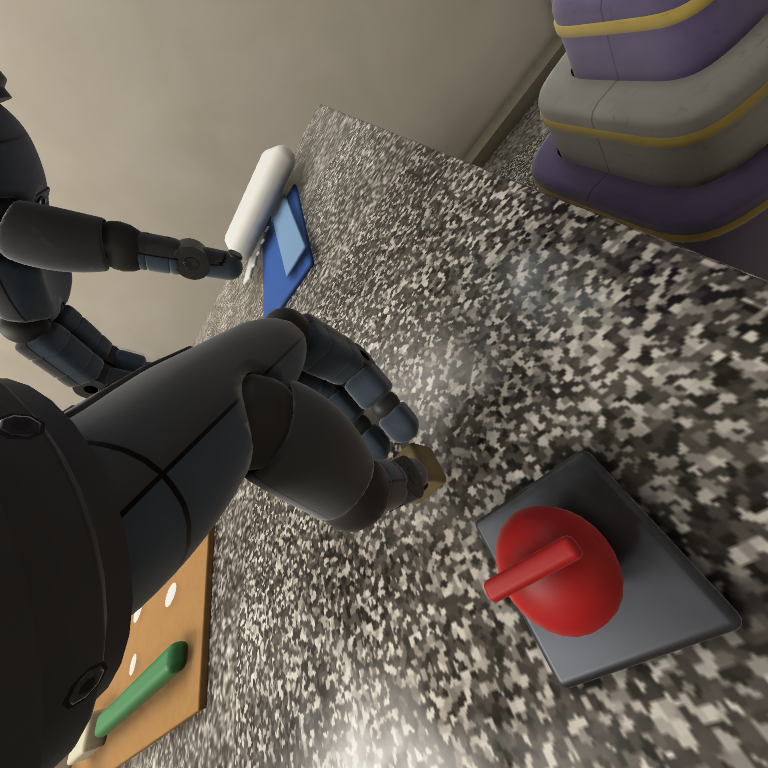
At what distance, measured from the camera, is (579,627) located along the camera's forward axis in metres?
0.088

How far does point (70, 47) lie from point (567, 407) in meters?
1.502

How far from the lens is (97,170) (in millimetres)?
1024

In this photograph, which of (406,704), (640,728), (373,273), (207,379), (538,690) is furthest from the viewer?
(373,273)

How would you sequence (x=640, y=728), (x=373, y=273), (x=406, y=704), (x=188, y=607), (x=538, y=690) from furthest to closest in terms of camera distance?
(x=188, y=607) > (x=373, y=273) > (x=406, y=704) > (x=538, y=690) > (x=640, y=728)

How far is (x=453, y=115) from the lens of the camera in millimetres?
1239

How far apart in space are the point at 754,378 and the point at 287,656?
0.300 meters

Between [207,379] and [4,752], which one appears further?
[207,379]

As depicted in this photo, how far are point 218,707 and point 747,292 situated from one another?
440 millimetres

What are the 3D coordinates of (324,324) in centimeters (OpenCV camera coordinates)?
(-2.5, -2.5, 13.0)

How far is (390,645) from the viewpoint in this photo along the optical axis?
6.54 inches

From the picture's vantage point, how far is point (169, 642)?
1.201ft

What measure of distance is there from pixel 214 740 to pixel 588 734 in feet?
1.031

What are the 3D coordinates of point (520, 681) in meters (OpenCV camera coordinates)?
(0.053, 0.116, 0.121)

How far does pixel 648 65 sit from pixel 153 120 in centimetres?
131.4

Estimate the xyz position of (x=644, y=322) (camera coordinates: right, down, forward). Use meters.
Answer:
(0.106, -0.025, 0.126)

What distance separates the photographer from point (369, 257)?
1.009 feet

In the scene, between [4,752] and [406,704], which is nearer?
[4,752]

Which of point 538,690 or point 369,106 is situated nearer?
point 538,690

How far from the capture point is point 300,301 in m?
0.406

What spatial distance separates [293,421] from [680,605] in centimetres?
12.5

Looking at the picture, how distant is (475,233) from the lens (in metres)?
0.211

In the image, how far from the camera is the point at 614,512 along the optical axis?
109 mm
